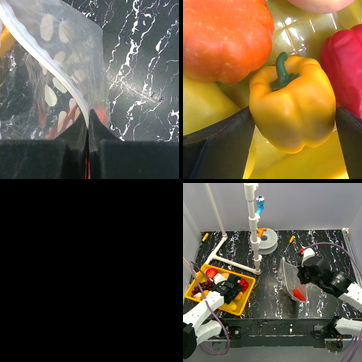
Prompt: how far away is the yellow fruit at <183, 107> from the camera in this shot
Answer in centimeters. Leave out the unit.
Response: 11.7

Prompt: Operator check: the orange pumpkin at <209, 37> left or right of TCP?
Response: left

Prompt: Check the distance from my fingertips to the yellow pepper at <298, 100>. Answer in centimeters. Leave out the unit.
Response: 3.8

